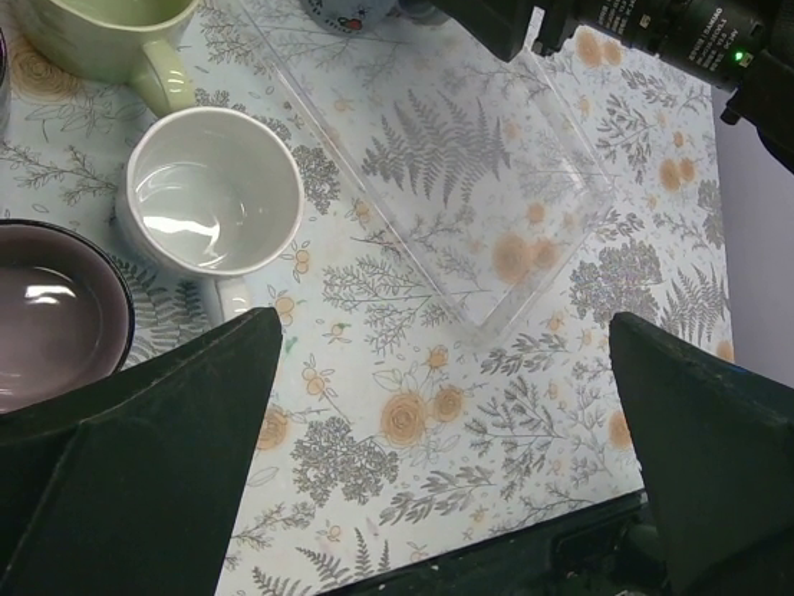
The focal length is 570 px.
(1) What does the cream mug at (208, 204) measure across? Use a full sentence.
Solution: Side to side, the width of the cream mug at (208, 204) is about 3.4 inches.
(2) When you look at this photo, can you tell me which of the two, the tray at (486, 185) or the cream mug at (208, 204), is positioned farther away from the camera that took it? Use a full sentence.
Solution: Of the two, the tray at (486, 185) and the cream mug at (208, 204), the farther is the tray.
